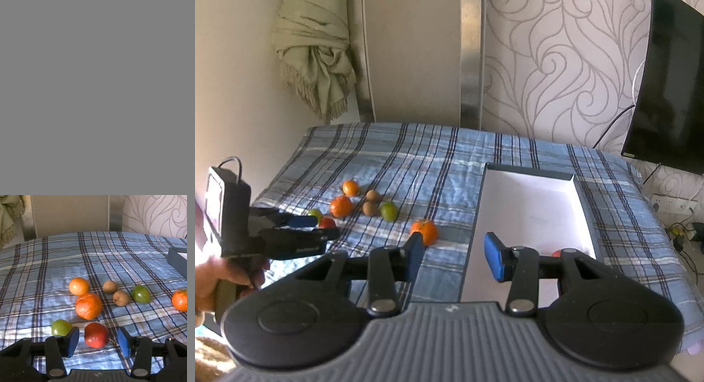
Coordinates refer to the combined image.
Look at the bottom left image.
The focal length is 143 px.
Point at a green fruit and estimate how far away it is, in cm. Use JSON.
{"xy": [60, 328], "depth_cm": 16.8}
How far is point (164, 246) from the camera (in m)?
0.442
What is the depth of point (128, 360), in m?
0.150
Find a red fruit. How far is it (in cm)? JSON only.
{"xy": [96, 335], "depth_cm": 13.3}
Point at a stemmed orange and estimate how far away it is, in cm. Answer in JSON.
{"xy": [182, 300], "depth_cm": 20.0}
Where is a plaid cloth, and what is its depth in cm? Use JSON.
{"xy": [23, 282], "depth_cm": 27.5}
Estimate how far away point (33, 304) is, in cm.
22.6
